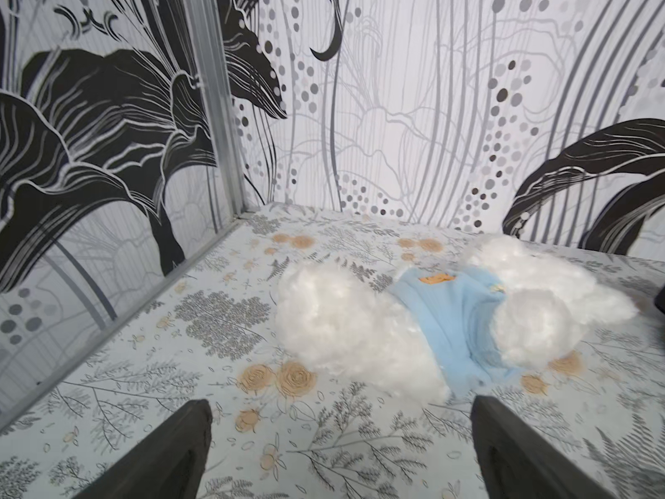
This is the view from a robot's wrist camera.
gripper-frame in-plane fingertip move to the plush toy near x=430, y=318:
right by 7.6 centimeters, down by 6.1 centimeters
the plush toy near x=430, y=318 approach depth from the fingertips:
11.7 centimeters
